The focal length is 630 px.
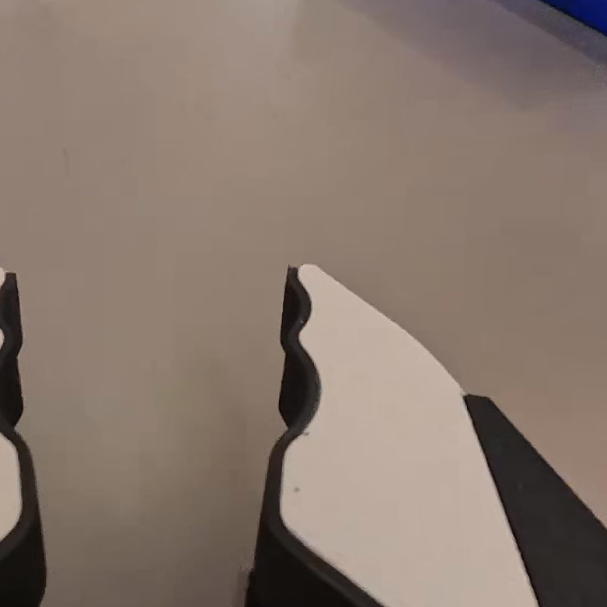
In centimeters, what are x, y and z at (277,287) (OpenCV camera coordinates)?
(-1.4, -0.6, 25.8)

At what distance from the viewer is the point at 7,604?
2.55 inches

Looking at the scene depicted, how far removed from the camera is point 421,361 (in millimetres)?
104

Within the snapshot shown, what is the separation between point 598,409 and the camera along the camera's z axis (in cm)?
26.0

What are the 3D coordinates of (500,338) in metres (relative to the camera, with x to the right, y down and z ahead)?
(0.072, 0.015, 0.269)

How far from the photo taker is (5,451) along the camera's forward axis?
73 millimetres

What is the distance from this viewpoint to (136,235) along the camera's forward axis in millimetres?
257

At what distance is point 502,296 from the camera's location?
11.18 inches

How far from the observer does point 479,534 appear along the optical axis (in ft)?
0.251

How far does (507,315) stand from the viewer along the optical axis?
278 mm

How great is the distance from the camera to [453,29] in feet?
1.351

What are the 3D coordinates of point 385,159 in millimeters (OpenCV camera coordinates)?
(35, -69, 324)
